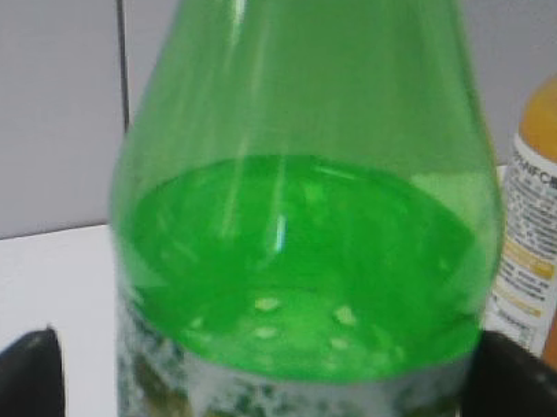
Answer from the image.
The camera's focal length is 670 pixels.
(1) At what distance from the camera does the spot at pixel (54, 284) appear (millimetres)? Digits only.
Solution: 283
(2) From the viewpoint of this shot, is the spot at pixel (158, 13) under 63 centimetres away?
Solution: yes
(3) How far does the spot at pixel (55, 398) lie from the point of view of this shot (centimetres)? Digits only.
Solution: 11.3
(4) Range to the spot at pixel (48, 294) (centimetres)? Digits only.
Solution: 27.7
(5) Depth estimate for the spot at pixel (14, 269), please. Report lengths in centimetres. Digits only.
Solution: 28.7
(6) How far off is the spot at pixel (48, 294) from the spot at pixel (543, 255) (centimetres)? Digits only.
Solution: 19.0
